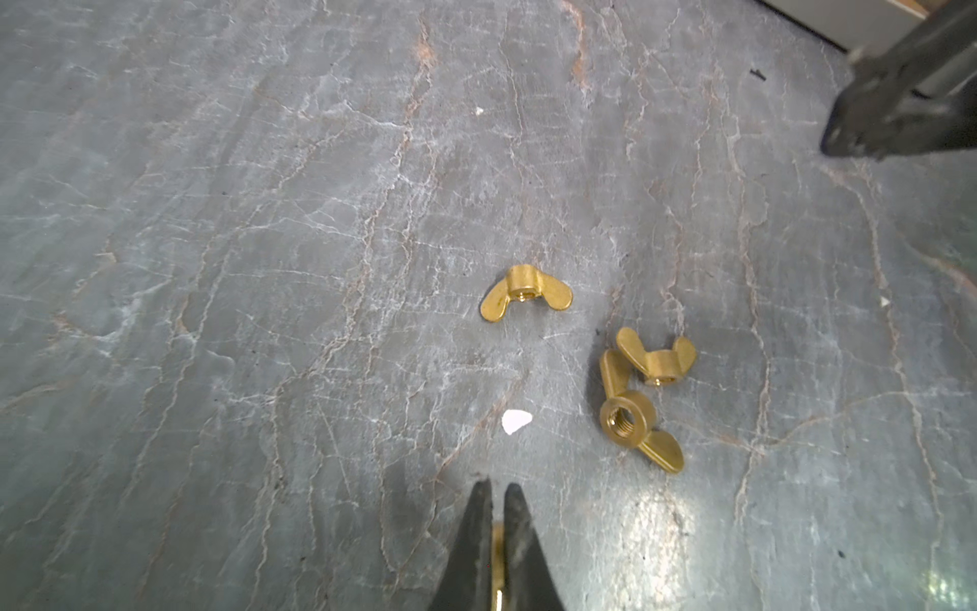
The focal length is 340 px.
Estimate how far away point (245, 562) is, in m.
0.113
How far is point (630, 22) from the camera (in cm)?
23.3
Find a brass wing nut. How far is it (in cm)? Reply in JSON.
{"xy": [524, 285], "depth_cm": 14.2}
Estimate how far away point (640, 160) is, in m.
0.189
